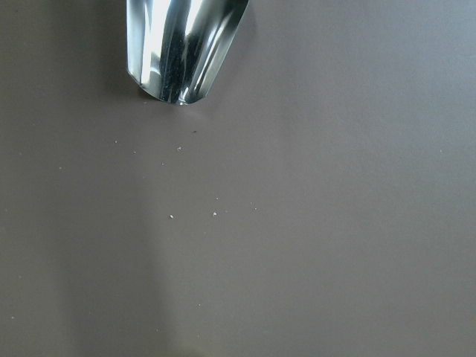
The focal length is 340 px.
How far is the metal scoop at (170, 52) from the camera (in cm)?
27.5
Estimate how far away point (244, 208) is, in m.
0.322
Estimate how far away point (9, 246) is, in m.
0.310
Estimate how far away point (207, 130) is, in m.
0.314
